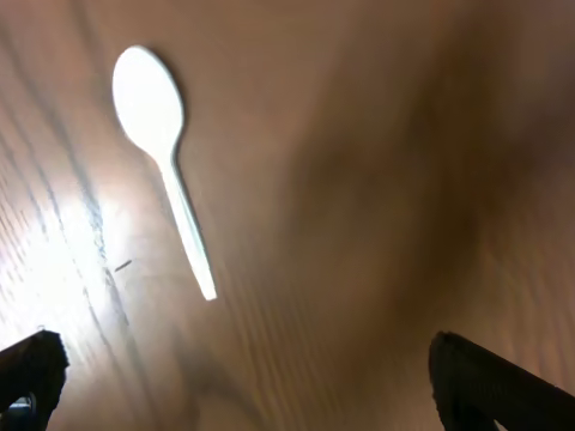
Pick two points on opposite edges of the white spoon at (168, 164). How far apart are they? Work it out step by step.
Physical size: about 17.3 cm
Edge pixels: (129, 47), (213, 298)
Size in pixels = sqrt((213 - 129)^2 + (298 - 47)^2) = 265 px
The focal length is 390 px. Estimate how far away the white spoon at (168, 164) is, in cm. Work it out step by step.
Distance from the camera = focal length * physical size / size in pixels = 390 * 17.3 / 265 = 25.5 cm
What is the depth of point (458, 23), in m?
0.250
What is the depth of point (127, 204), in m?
0.262
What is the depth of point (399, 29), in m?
0.250
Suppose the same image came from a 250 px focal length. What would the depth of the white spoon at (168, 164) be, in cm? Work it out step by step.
Distance from the camera = focal length * physical size / size in pixels = 250 * 17.3 / 265 = 16.3 cm
